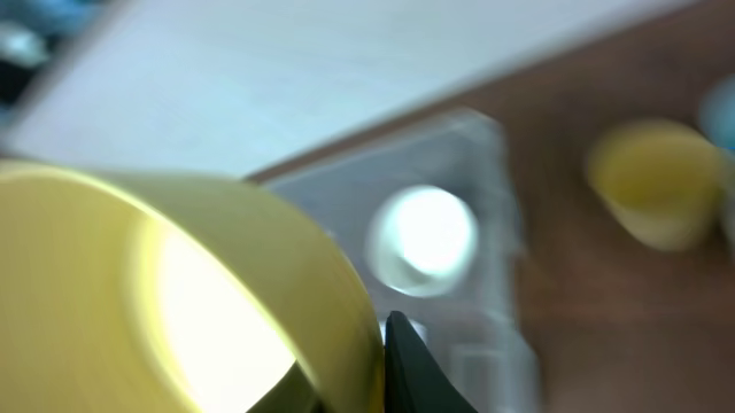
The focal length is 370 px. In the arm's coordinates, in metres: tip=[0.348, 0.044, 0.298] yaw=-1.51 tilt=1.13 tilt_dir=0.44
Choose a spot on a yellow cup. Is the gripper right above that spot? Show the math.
Yellow cup: at (655, 164)
Spot straight below the gripper: (596, 411)
Gap right in the image ≈ 0.101 m
Gap up in the image ≈ 0.161 m
Image right, in the arm's axes = (cos(yaw), sin(yaw)) = (cos(-1.51), sin(-1.51)) = (0.061, -0.998)
Image up, in the arm's axes = (-sin(yaw), cos(yaw)) = (0.998, 0.061)
Move = gap right * image right + gap up * image up = 0.101 * (0.061, -0.998) + 0.161 * (0.998, 0.061) = (0.167, -0.091) m
Target = tip + move = (0.348, 0.044) + (0.167, -0.091) = (0.515, -0.047) m
Distance to move = sqrt(0.167^2 + (-0.091)^2) = 0.190 m
Lined up (within 0.02 m)? 0.190 >= 0.02, so no
